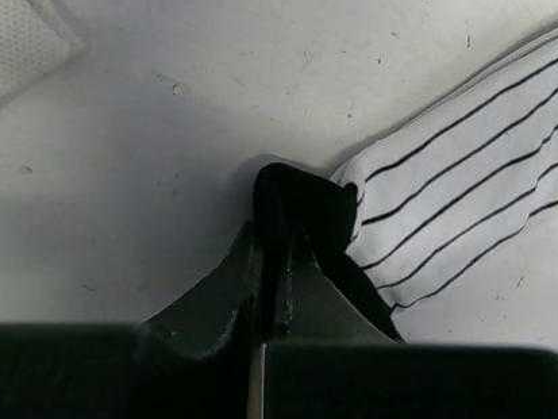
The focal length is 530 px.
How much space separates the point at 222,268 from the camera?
10.9cm

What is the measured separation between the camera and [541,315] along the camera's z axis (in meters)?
0.295

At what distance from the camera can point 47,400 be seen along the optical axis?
0.107 ft

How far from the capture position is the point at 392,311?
0.656 feet

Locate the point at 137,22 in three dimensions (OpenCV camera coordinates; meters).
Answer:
(-0.029, -0.039, 0.108)

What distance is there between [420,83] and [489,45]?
0.097 ft

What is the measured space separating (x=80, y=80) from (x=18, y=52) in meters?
0.017

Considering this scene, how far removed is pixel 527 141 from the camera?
0.188 m

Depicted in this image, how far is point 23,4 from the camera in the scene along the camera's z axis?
90mm

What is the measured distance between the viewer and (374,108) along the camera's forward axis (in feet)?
0.504

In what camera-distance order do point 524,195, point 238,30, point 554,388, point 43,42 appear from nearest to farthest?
point 554,388
point 43,42
point 238,30
point 524,195

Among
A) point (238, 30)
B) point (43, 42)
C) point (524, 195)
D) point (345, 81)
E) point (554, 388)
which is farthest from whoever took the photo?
point (524, 195)

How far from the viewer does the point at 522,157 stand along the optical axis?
0.625 feet

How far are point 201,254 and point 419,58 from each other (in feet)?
0.278

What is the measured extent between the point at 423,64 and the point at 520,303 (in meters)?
0.172

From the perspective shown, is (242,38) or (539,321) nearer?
(242,38)

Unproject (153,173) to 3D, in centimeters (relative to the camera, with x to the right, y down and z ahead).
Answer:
(-3.0, -0.9, 12.8)

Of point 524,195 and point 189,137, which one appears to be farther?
point 524,195

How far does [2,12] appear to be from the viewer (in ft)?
0.292

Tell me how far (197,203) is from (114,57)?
0.044m

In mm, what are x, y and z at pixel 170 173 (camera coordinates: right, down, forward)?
(-26, -9, 131)

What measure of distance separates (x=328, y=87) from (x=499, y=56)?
0.068 meters

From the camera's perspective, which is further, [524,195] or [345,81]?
[524,195]
